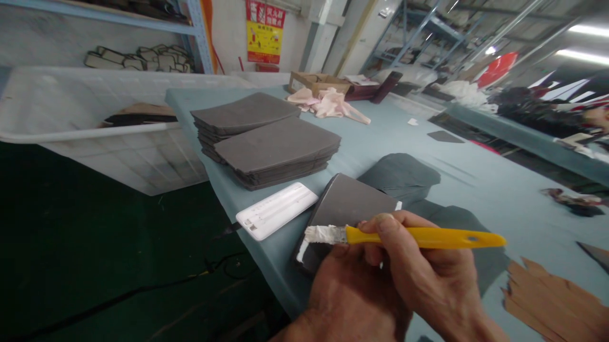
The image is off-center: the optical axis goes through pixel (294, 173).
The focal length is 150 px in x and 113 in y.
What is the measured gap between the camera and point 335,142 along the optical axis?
0.29 meters

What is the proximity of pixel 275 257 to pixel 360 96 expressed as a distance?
107.6 cm

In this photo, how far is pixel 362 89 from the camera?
2.766 feet

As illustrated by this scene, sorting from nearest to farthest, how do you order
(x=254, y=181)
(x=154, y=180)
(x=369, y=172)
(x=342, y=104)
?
(x=254, y=181), (x=369, y=172), (x=342, y=104), (x=154, y=180)

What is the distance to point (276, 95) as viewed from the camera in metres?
0.81

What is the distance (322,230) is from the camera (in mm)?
189

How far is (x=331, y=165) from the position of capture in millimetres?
418

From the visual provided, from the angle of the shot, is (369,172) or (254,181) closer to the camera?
(254,181)

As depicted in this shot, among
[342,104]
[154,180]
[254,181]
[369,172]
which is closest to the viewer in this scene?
[254,181]

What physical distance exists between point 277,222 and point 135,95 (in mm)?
1381

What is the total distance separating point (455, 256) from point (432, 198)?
38.4 centimetres

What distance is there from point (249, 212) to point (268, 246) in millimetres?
79

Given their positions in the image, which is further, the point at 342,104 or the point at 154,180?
the point at 154,180

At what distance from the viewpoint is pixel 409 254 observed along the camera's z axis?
0.12 metres

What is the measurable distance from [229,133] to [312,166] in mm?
186

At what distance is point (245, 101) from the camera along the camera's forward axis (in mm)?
331

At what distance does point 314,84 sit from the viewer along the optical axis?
67.1 cm

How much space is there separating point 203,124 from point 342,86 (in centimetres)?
78.0

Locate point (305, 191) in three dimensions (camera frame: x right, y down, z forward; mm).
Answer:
(21, 48, 297)

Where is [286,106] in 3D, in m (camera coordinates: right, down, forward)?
(-0.020, -0.219, 0.369)

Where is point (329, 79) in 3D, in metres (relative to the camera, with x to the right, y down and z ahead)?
(0.190, -0.700, 0.843)

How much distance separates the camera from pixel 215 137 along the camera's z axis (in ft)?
0.89
